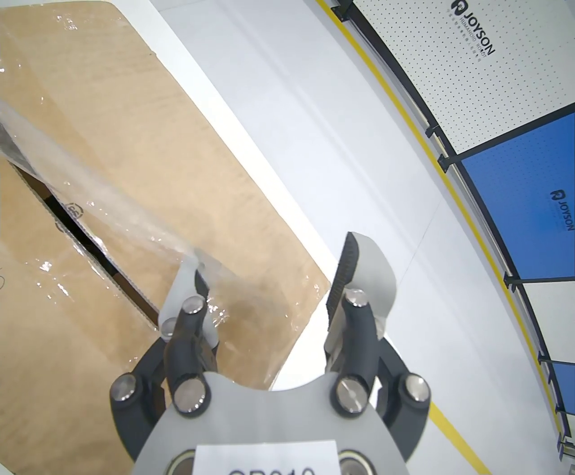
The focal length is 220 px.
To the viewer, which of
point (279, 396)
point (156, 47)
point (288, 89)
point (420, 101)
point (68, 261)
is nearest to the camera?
point (279, 396)

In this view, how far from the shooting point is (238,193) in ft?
0.574

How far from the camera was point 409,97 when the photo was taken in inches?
62.73

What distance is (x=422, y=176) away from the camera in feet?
5.016

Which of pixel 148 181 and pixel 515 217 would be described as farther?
pixel 515 217

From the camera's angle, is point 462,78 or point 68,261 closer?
point 68,261

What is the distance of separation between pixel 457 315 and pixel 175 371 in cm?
194.5

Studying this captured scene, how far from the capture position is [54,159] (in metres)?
0.120

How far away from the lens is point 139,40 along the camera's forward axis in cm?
16.1

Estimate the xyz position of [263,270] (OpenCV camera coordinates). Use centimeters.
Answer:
(-1.4, 2.8, 17.2)

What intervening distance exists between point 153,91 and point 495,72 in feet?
6.506

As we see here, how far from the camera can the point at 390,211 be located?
1332mm

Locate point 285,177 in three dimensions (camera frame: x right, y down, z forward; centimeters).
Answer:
(1.9, -28.1, 107.5)

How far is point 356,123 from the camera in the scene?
1.351m

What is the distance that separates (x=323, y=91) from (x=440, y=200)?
3.809 ft

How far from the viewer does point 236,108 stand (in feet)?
3.412

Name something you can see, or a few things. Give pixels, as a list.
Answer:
- dark slit [90, 245]
